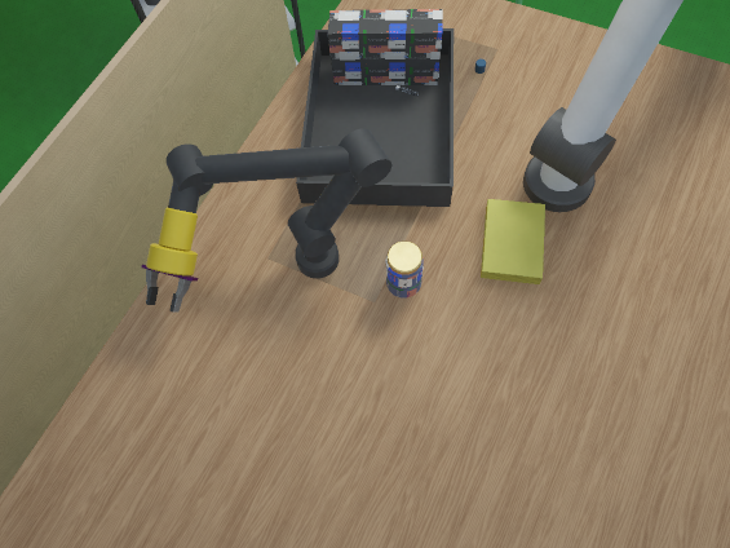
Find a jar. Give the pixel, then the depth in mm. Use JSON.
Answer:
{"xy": [405, 269], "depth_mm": 1109}

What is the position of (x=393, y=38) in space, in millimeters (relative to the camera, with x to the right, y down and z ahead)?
(56, -473, 1288)

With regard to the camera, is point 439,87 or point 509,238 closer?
point 509,238

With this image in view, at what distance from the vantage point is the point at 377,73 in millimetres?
1387

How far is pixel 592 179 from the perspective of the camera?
1.26 metres

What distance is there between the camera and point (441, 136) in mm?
1360

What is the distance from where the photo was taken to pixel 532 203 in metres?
1.25

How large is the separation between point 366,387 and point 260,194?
1.515ft

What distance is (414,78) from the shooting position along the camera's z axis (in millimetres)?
1398

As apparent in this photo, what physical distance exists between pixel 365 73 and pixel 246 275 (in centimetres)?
51.6

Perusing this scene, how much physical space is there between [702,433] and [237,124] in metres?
1.44

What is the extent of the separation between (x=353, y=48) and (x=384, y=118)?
0.522 feet

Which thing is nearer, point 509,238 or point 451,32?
point 509,238

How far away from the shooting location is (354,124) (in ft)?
4.54

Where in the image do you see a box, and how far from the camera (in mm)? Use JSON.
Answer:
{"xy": [513, 242], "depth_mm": 1219}

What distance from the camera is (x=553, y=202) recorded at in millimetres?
1247

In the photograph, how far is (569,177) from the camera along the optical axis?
118.0 cm

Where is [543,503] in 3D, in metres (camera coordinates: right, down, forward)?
(0.283, 0.365, 1.052)
